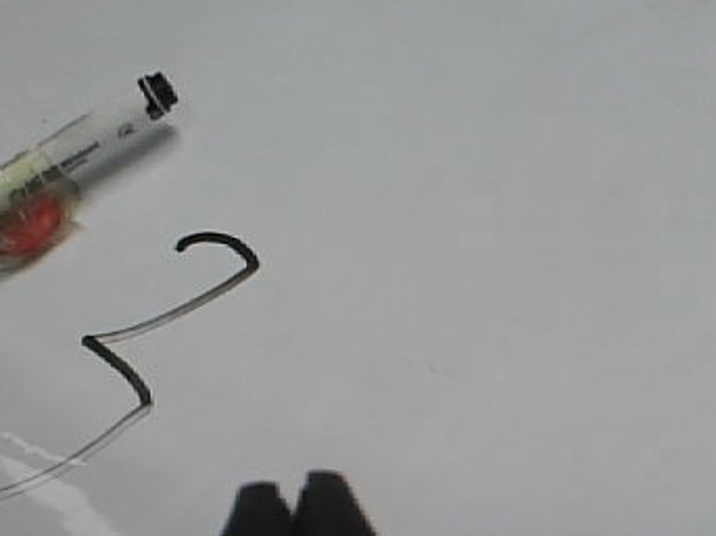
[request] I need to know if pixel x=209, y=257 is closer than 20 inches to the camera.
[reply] yes
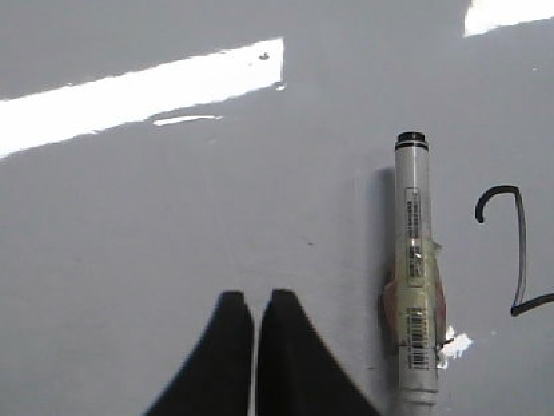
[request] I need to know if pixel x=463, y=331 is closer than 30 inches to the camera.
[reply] yes
